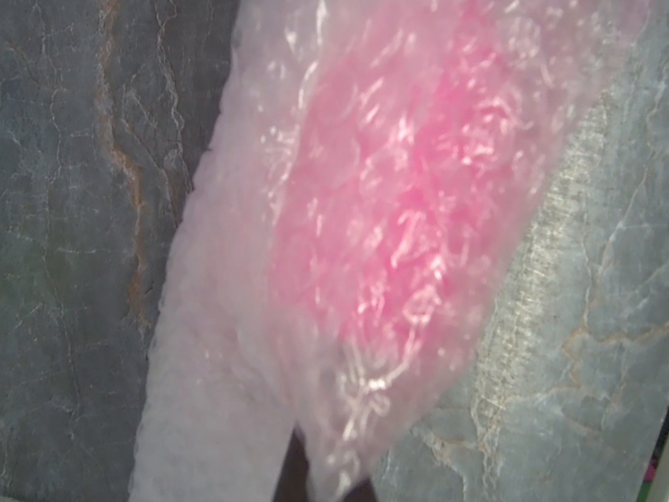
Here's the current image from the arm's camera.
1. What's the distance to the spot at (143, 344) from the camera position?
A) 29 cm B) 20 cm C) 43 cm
B
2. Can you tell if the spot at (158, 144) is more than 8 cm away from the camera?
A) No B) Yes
B
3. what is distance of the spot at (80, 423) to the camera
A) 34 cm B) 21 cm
B
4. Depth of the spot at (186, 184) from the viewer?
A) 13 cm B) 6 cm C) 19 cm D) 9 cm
C
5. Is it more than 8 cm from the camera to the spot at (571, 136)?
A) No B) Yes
B
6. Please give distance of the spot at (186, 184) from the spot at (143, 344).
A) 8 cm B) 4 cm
A
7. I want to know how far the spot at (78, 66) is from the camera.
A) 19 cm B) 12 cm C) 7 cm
A
